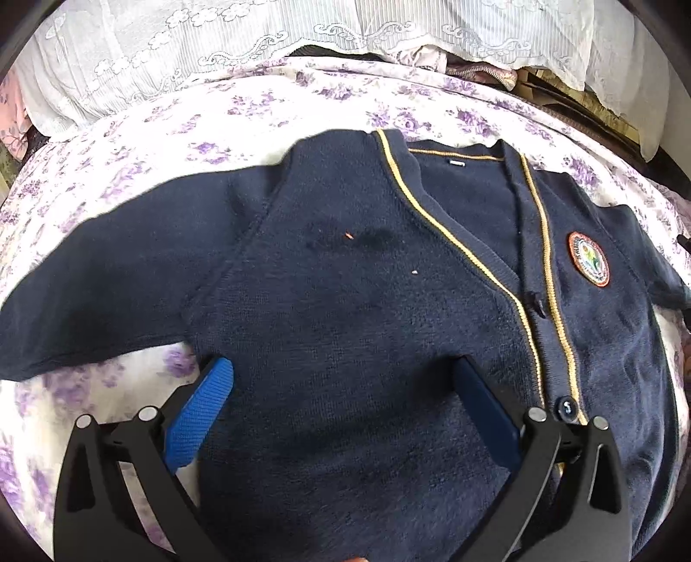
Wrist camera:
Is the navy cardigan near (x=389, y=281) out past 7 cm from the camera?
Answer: Yes.
